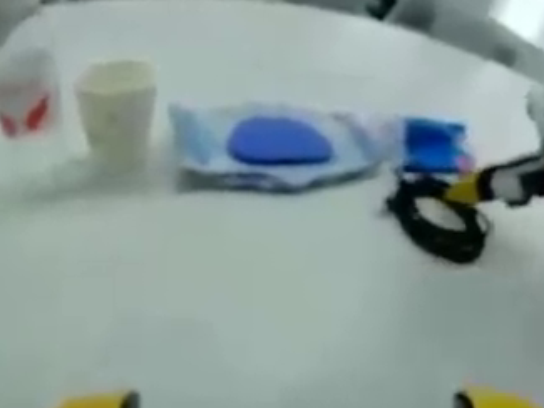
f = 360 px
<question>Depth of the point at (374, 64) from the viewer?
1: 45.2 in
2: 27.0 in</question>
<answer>2</answer>
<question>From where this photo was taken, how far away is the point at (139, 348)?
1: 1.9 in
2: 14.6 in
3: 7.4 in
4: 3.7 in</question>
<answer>3</answer>
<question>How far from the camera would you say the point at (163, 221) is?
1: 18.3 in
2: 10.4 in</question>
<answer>2</answer>
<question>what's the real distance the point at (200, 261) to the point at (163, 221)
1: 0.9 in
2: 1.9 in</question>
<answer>2</answer>
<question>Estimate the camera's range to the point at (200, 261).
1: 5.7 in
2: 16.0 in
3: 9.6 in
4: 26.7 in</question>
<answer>3</answer>
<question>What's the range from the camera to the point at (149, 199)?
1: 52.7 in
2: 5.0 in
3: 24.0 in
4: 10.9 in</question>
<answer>4</answer>
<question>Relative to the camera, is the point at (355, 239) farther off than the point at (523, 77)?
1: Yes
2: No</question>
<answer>2</answer>
